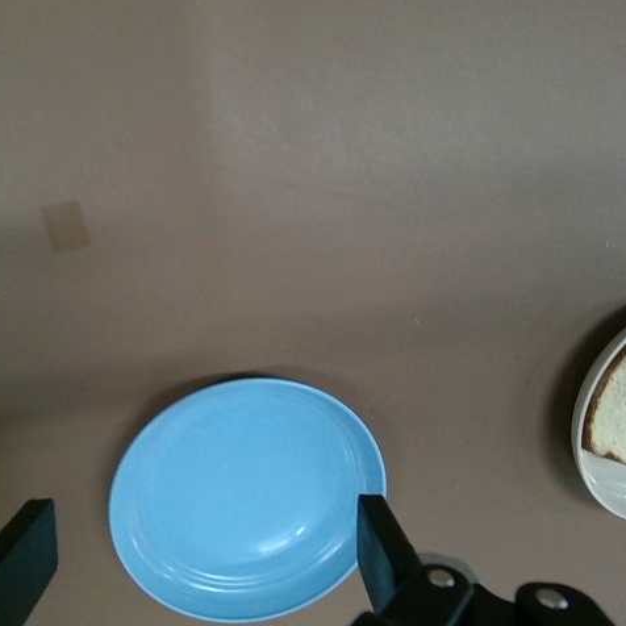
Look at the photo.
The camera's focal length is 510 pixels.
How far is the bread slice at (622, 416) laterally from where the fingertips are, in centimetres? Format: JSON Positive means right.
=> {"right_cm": 30.7}
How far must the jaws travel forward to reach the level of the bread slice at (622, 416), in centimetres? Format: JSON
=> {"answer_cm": 22.8}
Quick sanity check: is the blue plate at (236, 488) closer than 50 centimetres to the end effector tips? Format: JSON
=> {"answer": true}
